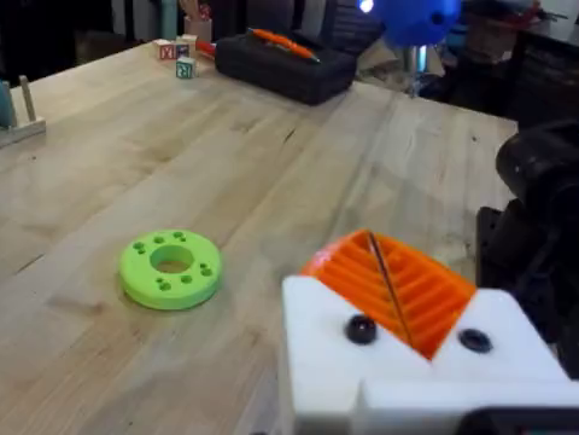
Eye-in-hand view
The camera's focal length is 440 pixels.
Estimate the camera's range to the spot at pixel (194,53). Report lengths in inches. 36.2 inches.
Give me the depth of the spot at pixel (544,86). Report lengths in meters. Looks like 1.776 meters.
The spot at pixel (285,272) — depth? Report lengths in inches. Looks like 16.6 inches.
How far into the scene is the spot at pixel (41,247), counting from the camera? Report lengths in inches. Depth: 15.6 inches.
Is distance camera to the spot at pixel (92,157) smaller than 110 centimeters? yep
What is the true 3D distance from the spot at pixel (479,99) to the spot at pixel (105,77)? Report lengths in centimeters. Around 162.7 centimeters.
